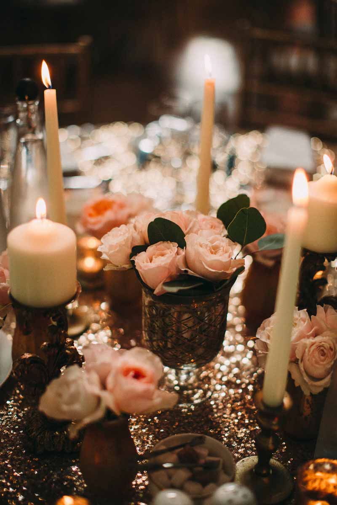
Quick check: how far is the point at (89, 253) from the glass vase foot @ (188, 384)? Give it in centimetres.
The distance is about 29.0 centimeters.
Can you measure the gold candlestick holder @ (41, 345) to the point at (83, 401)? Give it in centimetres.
18.6 centimeters
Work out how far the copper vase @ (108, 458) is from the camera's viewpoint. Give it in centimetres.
I'd say 87.2 centimeters.
